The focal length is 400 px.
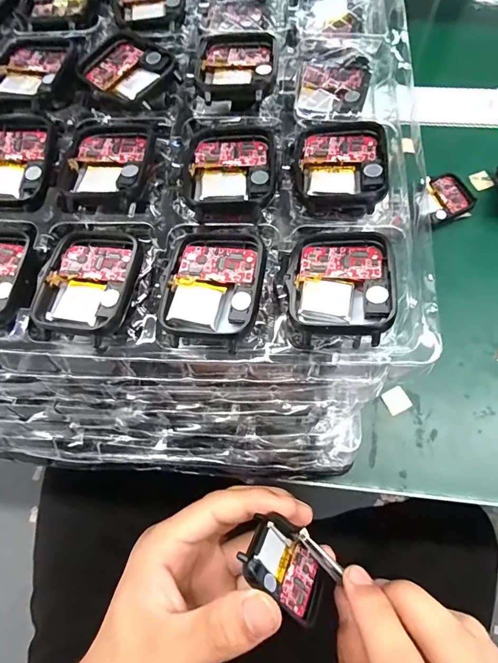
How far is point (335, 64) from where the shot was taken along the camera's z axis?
20.3 cm

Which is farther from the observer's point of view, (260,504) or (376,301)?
(260,504)

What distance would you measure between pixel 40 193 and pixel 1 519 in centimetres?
97.0

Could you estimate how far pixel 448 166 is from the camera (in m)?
0.332

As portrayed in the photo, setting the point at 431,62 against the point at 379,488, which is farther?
the point at 431,62

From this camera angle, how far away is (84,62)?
0.197 meters

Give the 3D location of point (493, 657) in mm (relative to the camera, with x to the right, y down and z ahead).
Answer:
(100, 134, 164)

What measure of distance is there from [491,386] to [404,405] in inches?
2.30

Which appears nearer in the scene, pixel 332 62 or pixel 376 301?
pixel 376 301

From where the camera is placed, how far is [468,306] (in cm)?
28.5

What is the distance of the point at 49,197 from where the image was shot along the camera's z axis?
0.564ft

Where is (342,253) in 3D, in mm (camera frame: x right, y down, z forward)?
(36, -30, 155)

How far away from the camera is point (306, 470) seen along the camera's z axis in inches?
8.87

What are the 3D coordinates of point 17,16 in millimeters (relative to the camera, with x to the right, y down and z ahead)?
(-126, -172, 218)

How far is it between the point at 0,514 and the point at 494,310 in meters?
1.038

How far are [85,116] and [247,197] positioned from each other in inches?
3.74

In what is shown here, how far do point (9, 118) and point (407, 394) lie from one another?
0.272 meters

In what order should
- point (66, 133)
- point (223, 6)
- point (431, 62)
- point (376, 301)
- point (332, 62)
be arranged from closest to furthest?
1. point (376, 301)
2. point (66, 133)
3. point (332, 62)
4. point (223, 6)
5. point (431, 62)

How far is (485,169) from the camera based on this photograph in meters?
0.328

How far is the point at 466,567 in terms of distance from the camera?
0.524 meters

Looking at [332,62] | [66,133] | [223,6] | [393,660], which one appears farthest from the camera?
[223,6]

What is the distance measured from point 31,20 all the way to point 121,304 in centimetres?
18.6

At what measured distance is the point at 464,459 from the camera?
25.1 cm
